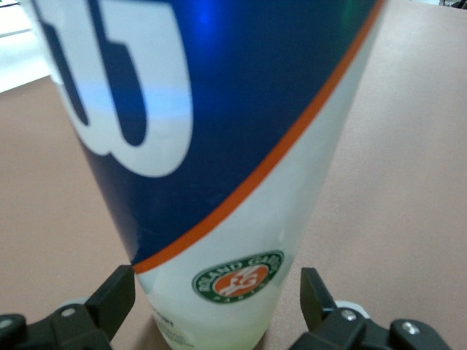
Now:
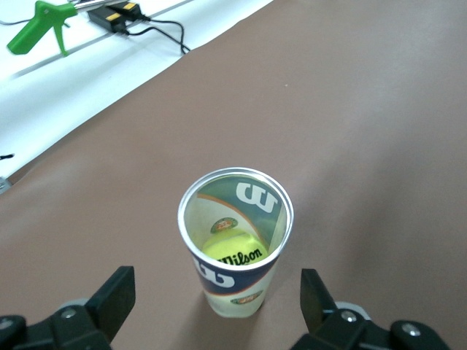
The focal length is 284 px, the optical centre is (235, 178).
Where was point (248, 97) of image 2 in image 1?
hidden
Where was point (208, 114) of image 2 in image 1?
hidden
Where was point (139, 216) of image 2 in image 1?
[53, 202]
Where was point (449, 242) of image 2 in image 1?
out of view
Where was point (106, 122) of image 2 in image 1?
[29, 94]
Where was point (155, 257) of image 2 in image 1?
[69, 263]
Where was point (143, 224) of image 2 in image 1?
[57, 212]
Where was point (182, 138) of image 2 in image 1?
hidden
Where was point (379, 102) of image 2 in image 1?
[380, 76]
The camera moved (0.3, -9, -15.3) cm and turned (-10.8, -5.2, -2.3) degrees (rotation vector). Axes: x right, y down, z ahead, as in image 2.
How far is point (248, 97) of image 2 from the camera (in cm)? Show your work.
Match in image 1: hidden, so can't triangulate
Estimated depth ≈ 56.4 cm
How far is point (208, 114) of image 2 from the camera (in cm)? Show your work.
Match in image 1: hidden, so can't triangulate
Estimated depth ≈ 53.5 cm
